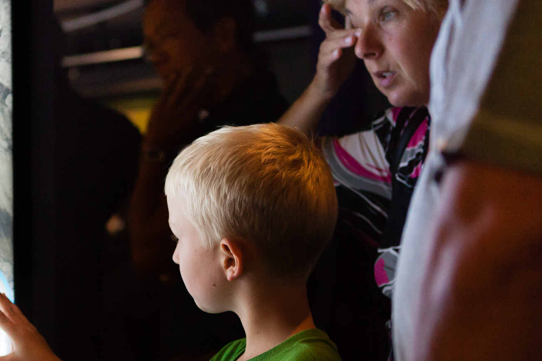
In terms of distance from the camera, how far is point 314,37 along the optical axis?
1.56 m

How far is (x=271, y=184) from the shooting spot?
104 cm

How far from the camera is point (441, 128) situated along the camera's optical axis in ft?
1.70

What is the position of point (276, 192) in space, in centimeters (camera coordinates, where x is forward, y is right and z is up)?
(104, 0, -2)

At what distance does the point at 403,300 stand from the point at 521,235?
9 centimetres

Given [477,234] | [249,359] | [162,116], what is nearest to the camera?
[477,234]

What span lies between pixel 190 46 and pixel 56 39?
31cm

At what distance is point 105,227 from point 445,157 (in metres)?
1.32

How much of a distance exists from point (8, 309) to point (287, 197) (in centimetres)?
41

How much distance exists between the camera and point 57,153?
1742mm

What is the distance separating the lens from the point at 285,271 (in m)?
1.07

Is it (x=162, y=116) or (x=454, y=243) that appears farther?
(x=162, y=116)

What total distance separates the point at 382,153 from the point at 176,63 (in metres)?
0.52

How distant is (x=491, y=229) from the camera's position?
0.48 metres

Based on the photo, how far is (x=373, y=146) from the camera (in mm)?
1433

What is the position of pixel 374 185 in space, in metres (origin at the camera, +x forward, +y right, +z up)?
(1.43, 0.17, -0.01)

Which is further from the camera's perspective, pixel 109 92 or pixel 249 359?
pixel 109 92

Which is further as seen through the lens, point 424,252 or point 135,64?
point 135,64

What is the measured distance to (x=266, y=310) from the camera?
1.06 metres

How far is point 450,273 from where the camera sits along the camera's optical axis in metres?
0.49

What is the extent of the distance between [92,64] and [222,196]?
35.0 inches

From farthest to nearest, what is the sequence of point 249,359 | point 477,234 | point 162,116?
point 162,116, point 249,359, point 477,234

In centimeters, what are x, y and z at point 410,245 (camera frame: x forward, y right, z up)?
(54, 9, -4)
